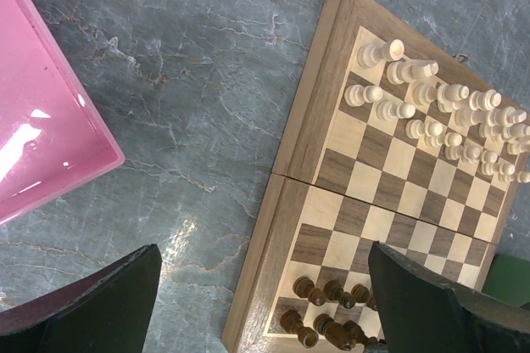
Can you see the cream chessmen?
yes
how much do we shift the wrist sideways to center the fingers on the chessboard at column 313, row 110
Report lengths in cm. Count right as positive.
3.5
